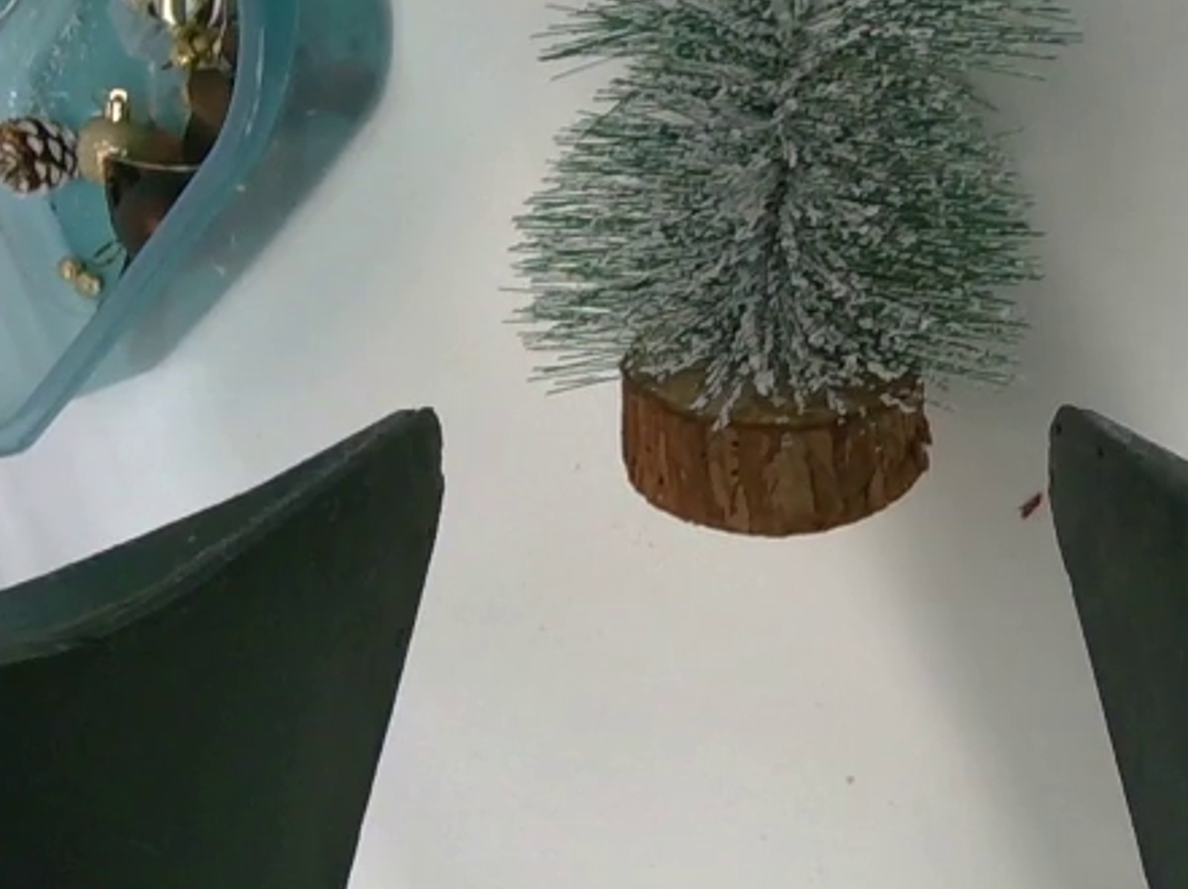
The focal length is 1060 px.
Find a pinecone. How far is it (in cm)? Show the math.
Position in the image: (28, 152)
Edge pixels: (30, 119), (30, 192)
Apparent size = 192 - 119 = 73 px
Real size ≈ 3.9 cm
Depth = focal length × real size / apparent size = 1060 × 3.9 / 73 = 56.6 cm
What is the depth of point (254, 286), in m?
0.520
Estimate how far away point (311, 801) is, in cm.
10.6
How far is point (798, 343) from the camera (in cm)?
25.7
